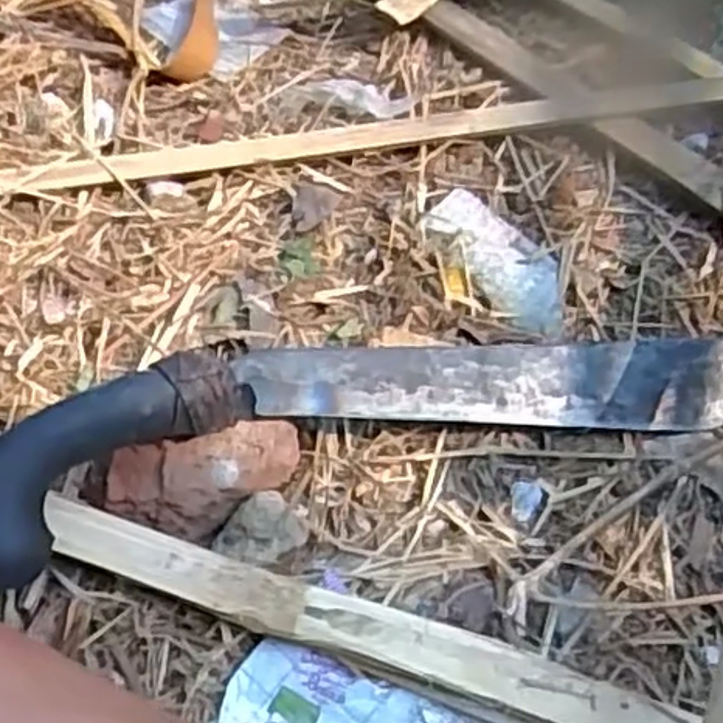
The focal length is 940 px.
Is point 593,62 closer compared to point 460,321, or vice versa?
point 460,321

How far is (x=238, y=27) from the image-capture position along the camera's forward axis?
609 millimetres

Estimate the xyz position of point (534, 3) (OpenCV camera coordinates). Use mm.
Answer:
(107, -221, 586)

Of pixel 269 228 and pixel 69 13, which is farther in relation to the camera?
pixel 69 13

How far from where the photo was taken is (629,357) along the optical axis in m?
0.466

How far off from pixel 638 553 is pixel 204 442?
0.678 ft

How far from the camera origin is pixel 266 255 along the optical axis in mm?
520

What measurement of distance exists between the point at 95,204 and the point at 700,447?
35.1 cm

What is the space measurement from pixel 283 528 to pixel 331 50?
1.050 feet

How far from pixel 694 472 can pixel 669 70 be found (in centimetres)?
23.9

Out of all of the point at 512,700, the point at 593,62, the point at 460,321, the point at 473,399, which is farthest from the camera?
the point at 593,62

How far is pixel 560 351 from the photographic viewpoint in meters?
0.458

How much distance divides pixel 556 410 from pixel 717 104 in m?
0.213

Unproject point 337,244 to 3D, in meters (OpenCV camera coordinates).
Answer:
(-0.013, -0.065, 0.522)

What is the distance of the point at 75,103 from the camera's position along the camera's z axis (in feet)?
1.868

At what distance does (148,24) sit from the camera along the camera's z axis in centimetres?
60.8

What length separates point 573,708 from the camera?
39.0 centimetres

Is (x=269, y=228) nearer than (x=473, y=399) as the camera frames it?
No

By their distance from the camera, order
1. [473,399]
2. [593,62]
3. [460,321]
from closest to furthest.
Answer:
[473,399], [460,321], [593,62]

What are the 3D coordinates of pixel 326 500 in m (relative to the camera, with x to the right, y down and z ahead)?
(-0.017, 0.067, 0.454)

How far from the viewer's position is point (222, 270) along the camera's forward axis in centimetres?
51.4

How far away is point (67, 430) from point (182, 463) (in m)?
0.056

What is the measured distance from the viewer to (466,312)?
497 mm
